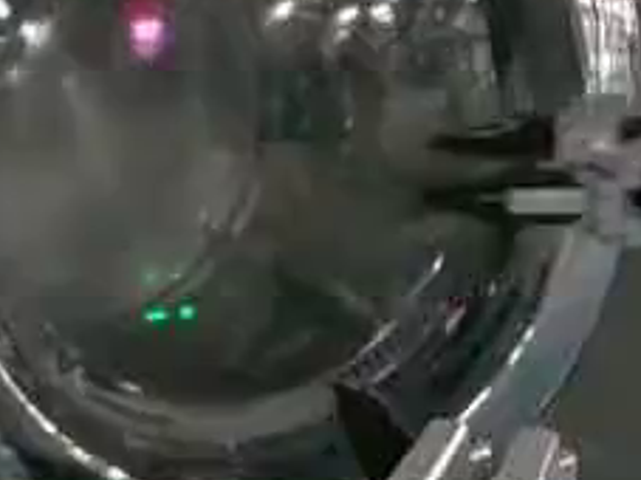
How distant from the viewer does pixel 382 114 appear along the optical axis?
63.1 cm

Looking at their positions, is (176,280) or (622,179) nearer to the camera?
(622,179)

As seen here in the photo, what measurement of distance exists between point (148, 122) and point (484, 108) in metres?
0.225

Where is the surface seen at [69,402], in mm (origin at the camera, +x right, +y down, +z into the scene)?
(-156, 101, 565)

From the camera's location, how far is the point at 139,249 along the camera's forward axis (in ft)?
1.929

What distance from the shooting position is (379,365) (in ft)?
2.188

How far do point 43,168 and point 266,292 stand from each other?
0.571 ft

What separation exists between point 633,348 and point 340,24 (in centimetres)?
36.9

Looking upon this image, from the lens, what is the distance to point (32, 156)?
0.538 metres

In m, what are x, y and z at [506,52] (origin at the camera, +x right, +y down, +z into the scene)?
(0.118, -0.123, 0.639)

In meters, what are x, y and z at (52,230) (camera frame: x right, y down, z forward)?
(-0.165, -0.006, 0.555)

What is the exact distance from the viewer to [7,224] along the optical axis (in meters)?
0.537

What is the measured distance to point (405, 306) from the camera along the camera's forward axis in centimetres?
66.8

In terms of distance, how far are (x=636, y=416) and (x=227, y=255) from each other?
0.385m

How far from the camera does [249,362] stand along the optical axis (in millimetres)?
636

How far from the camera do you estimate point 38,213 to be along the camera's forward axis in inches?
21.59

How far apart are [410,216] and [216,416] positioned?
0.617 feet

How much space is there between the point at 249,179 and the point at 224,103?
0.053 meters

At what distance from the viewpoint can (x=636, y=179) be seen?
424mm
